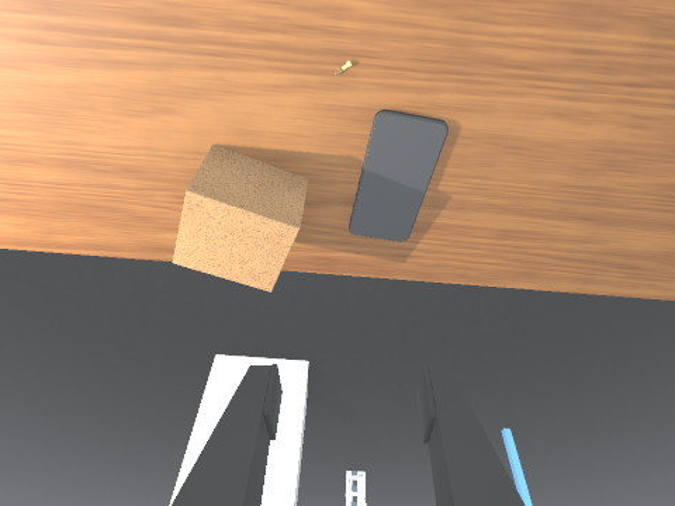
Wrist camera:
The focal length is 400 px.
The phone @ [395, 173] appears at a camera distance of 40.8 cm.
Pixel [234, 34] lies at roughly 33.6 cm from the camera.
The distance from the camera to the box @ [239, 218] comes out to 35.6 cm.
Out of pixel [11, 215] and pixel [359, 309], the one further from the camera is pixel [359, 309].
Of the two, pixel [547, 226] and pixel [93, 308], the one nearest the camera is pixel [547, 226].
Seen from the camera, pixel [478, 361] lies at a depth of 188.2 cm.
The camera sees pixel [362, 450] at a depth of 256.6 cm.
